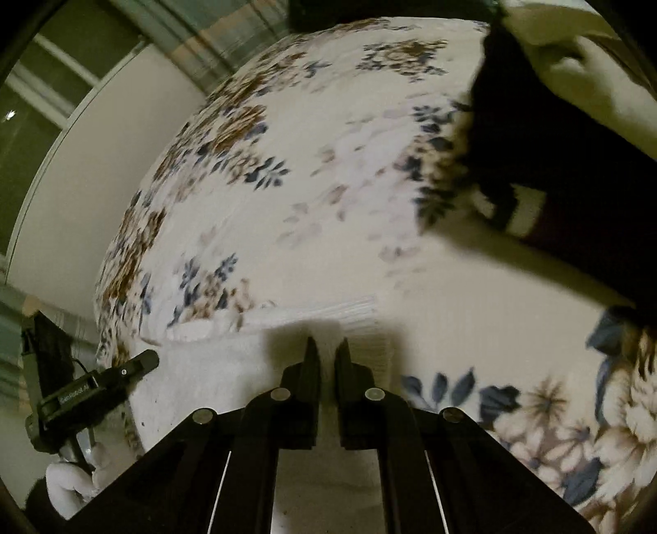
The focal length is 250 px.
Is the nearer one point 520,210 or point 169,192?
point 520,210

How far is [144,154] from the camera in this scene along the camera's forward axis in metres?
0.809

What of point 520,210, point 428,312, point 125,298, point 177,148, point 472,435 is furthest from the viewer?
point 177,148

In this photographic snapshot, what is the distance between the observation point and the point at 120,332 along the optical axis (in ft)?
1.426

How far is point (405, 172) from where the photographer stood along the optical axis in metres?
0.233

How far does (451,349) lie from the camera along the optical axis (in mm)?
161

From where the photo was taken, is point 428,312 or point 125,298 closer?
point 428,312

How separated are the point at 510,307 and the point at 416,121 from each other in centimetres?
23.8

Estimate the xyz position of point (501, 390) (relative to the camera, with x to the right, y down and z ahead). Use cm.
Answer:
(12.1, 7.6, 13.3)

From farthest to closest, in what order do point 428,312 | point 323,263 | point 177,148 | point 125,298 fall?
1. point 177,148
2. point 125,298
3. point 323,263
4. point 428,312

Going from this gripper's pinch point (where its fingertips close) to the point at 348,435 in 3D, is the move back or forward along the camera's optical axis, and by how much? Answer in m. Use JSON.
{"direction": "back", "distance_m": 0.063}

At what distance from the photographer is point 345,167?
0.892ft

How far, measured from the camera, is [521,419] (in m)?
0.117

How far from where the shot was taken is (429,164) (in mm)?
223

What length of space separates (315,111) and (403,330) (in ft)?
1.215

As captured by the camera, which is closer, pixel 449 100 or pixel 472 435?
pixel 472 435

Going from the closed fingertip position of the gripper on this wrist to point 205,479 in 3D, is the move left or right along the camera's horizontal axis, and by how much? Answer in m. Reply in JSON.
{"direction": "left", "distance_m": 0.035}

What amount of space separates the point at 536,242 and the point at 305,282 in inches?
8.04

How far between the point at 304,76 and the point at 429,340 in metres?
0.607

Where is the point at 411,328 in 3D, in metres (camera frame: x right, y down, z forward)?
(0.063, 0.036, 0.180)

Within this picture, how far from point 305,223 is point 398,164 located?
0.390 feet

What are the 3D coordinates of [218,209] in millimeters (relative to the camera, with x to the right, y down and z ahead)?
(-175, -114, 367)

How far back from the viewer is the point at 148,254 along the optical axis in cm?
45.6

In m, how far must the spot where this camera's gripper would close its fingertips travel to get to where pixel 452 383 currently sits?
0.096

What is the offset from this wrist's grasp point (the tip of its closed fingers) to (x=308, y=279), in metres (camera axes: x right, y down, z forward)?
(-0.019, -0.037, 0.108)

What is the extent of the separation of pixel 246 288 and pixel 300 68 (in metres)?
0.606

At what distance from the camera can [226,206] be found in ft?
1.173
